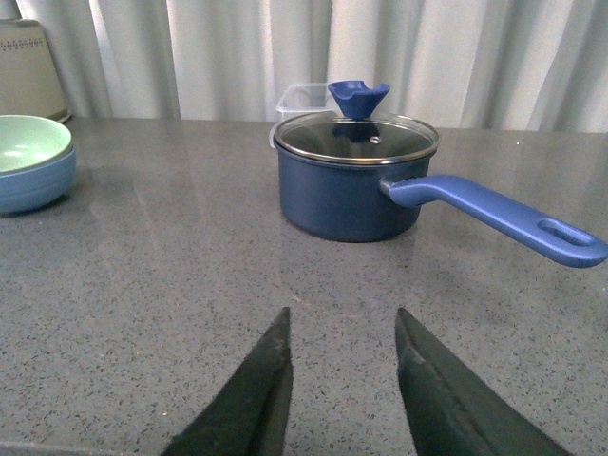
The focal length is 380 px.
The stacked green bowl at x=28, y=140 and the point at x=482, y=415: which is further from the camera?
The farther one is the stacked green bowl at x=28, y=140.
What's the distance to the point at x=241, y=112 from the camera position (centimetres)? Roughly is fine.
The point at x=241, y=112 sits about 81 centimetres away.
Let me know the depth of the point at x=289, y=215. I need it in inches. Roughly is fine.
Roughly 16 inches.
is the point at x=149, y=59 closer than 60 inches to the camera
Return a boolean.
True
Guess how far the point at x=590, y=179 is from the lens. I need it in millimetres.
Its depth is about 533 millimetres.
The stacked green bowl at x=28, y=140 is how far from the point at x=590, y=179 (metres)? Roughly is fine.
It's about 0.77 metres.
